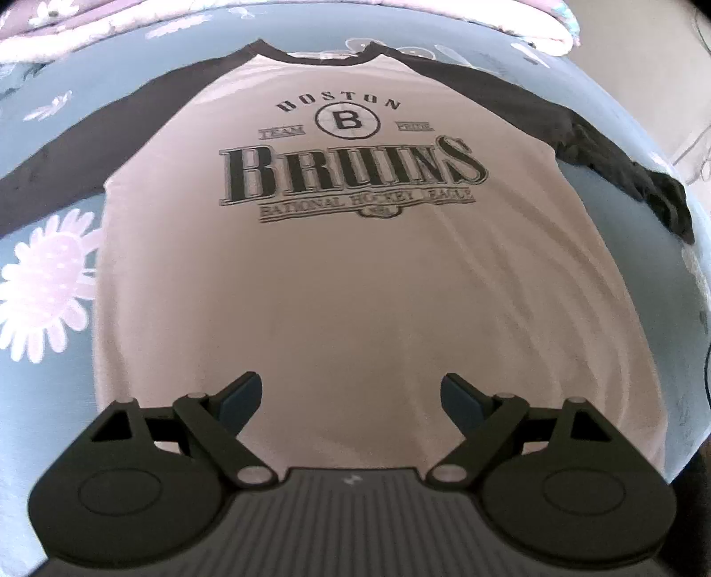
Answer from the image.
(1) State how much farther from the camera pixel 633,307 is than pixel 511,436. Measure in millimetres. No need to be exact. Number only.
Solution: 155
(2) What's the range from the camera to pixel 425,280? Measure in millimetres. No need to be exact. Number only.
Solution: 217
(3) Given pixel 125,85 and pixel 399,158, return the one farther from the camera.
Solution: pixel 125,85
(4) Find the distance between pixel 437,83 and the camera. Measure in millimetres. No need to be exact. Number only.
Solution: 345
